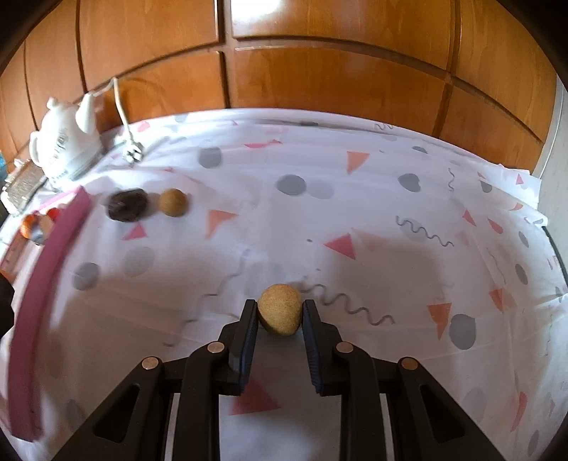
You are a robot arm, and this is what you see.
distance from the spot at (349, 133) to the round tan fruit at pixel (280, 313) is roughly 0.294 m
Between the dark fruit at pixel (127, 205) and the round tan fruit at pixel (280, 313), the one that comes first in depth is the round tan fruit.
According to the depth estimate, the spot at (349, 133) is 0.287 m from the camera.
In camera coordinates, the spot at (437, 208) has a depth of 0.192 m.
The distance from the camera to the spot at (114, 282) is 0.133 m.
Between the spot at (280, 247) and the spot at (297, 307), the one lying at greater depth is the spot at (280, 247).
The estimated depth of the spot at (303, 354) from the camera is 0.111 m.
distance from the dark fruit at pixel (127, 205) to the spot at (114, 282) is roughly 0.071 m
